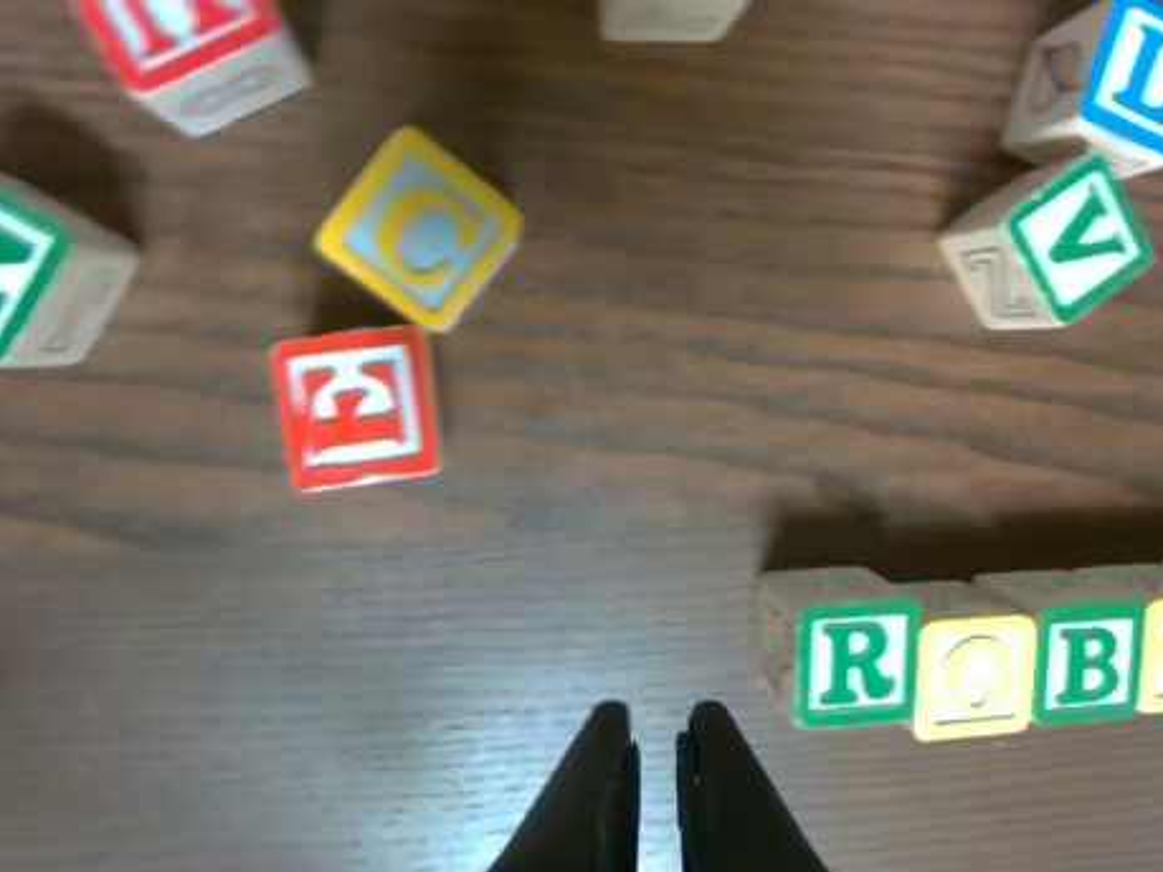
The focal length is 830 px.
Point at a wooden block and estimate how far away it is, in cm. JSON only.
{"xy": [203, 59], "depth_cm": 15.0}
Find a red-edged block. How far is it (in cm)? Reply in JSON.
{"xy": [355, 396], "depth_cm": 16.3}
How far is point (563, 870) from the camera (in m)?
0.059
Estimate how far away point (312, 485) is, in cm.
16.4
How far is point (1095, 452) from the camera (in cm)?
22.8
